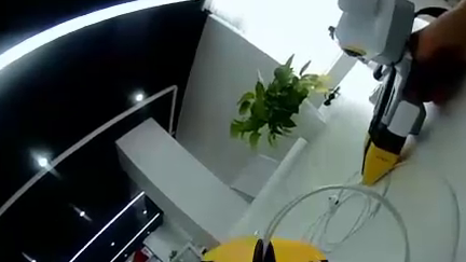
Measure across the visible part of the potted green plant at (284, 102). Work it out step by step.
Real size: about 48.2 cm
Edge pixels: (231, 135), (324, 78)
Size in the image = sqrt((324 - 231)^2 + (135 - 78)^2) = 109 px
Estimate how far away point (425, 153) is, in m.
0.16
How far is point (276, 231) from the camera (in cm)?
42.0
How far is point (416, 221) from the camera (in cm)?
12.2
